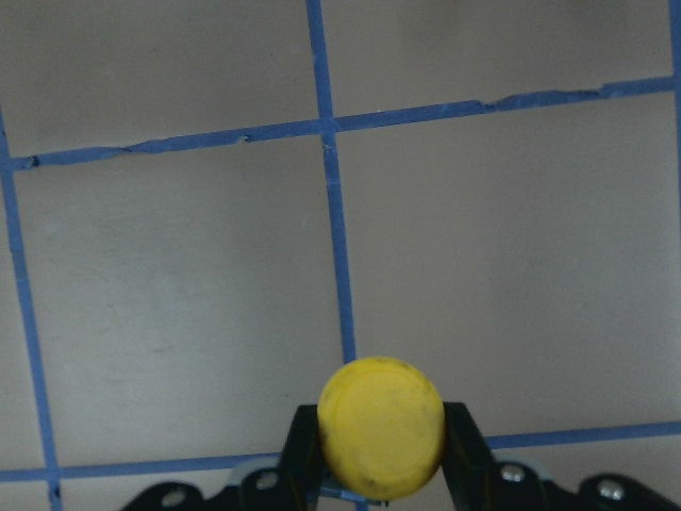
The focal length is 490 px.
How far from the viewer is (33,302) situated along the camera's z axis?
37.1 cm

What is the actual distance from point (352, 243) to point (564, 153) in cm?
15.7

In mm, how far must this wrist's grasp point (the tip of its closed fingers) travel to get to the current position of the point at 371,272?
201

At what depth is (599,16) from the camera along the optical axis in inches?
12.80

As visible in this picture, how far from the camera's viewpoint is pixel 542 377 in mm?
358

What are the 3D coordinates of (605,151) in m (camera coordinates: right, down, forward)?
(0.180, -0.072, 0.336)

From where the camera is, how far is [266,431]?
1.228ft

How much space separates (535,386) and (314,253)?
18.7 cm

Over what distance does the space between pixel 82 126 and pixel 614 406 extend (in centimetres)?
43.3

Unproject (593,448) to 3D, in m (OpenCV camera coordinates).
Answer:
(0.184, 0.140, 0.361)

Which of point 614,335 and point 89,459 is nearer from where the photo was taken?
point 614,335

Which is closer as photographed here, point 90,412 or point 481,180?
point 481,180

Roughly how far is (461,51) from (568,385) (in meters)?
0.25

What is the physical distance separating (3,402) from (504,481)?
0.41 meters

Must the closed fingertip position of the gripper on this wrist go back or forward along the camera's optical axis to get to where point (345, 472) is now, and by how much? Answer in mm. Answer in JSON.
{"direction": "back", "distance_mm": 23}

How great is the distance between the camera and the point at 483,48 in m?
0.33

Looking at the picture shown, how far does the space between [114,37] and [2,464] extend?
33.9 cm

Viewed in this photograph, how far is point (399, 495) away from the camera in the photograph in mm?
137

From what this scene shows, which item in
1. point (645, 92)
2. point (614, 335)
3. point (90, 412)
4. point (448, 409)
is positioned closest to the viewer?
point (448, 409)

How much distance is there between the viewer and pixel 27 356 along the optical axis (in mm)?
377

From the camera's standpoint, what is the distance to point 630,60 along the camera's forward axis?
0.33 m

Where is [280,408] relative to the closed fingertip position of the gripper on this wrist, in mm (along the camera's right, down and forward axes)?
(-59, 56, 211)

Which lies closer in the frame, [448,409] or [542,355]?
[448,409]

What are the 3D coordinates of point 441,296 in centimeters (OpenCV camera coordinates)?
(7.1, 2.8, 35.5)

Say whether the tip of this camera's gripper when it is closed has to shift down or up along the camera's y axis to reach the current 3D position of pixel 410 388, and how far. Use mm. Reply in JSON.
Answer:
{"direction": "up", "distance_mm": 19}

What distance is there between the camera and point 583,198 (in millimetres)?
341

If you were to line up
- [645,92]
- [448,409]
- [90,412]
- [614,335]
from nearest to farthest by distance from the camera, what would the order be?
[448,409] < [645,92] < [614,335] < [90,412]
